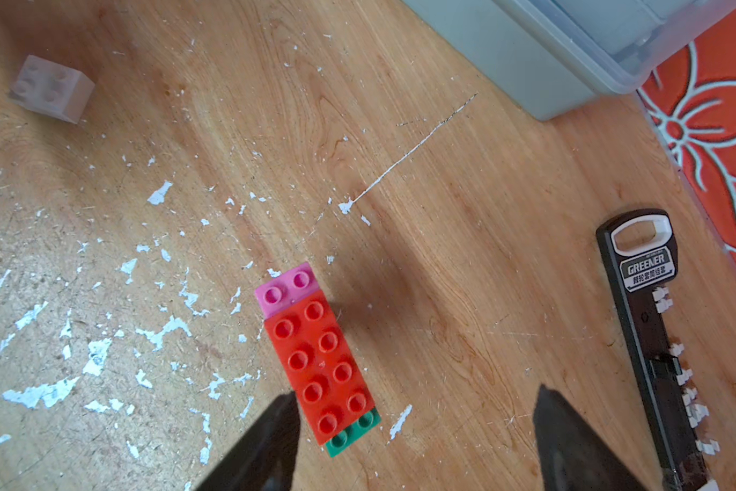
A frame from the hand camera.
> Across the image, toward the loose white square brick at (51, 89), which way does the toy building blocks need to go? Left or right?
left
> In the displayed image, does the toy building blocks lie down or up relative to the loose white square brick at (51, 89)?
down
